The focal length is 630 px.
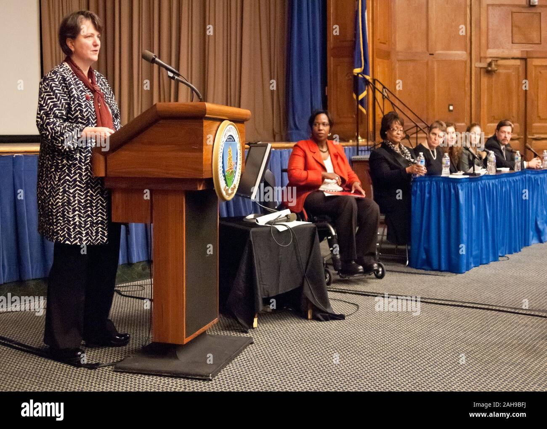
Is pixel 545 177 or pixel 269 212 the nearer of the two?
pixel 269 212

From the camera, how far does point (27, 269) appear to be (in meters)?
3.87

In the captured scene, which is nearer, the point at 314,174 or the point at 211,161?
the point at 211,161

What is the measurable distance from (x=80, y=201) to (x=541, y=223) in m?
5.21

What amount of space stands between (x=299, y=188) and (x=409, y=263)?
116 cm

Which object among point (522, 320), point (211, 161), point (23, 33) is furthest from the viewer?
point (23, 33)

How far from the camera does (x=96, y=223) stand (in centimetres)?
263

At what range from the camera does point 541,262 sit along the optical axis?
5.28m

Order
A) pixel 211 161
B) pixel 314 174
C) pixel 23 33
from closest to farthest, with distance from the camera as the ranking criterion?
pixel 211 161 → pixel 314 174 → pixel 23 33

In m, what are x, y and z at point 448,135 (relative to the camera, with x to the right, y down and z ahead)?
(1.57, -0.71, 5.66)

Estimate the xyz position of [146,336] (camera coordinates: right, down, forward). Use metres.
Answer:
(-0.63, 0.60, 3.14)

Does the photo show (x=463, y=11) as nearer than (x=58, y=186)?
No

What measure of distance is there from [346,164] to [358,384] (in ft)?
8.91

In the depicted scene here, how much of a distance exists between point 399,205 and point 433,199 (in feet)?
1.16

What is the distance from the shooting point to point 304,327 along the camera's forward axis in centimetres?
336

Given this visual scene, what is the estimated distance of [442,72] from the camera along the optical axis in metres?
8.79

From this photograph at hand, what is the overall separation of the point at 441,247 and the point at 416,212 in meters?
0.33

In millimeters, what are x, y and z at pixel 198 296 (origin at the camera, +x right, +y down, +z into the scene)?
(-311, 340, 2627)

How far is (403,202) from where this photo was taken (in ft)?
16.7

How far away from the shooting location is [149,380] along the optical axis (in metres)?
2.49

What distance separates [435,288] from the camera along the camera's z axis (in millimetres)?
4285

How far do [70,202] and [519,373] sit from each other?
198 cm

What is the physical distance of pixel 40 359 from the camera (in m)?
2.80
